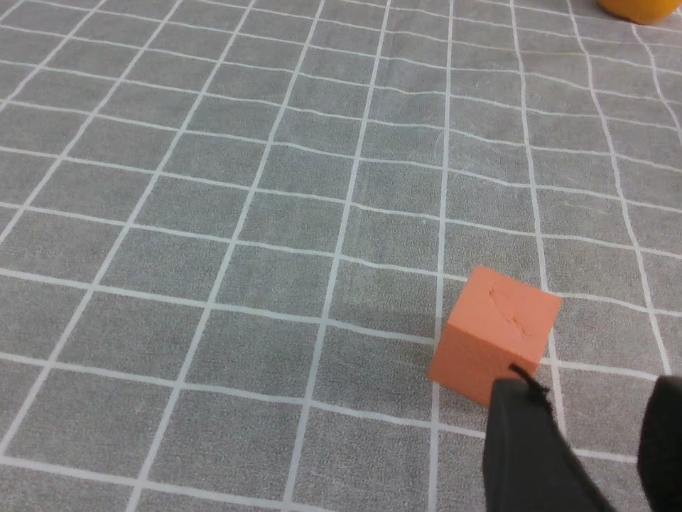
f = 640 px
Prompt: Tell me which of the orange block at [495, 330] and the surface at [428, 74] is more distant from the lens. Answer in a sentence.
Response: Checking the orange block at [495, 330] against the surface at [428, 74], the farther from the camera turns out to be the surface at [428, 74].

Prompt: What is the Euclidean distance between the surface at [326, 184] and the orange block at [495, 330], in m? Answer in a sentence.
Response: Measured in 3D, the distance from the surface at [326, 184] to the orange block at [495, 330] is 0.13 m.

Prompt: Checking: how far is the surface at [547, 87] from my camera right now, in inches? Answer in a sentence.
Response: The distance between the lens and the surface at [547, 87] is 17 in.

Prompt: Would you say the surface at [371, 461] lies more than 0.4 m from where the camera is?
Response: no

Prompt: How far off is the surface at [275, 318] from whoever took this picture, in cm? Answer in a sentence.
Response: In this image, the depth of the surface at [275, 318] is roughly 26 cm.

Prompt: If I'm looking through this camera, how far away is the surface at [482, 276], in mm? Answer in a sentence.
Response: The camera sees the surface at [482, 276] at a depth of 239 mm.

